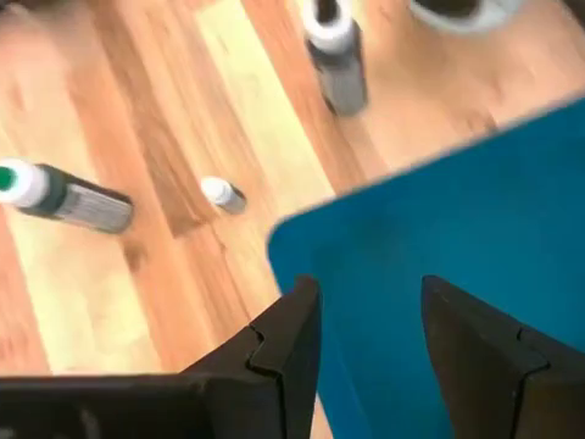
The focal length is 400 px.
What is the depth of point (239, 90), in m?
0.331
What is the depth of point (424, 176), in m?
0.247
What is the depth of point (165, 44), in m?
0.350
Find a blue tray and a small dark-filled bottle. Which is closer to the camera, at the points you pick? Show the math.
Blue tray: pixel (561, 218), depth ≈ 27.8 cm
Small dark-filled bottle: pixel (46, 193), depth ≈ 24.4 cm
Compare the depths: 24.4 < 27.8
Closer to the camera: small dark-filled bottle
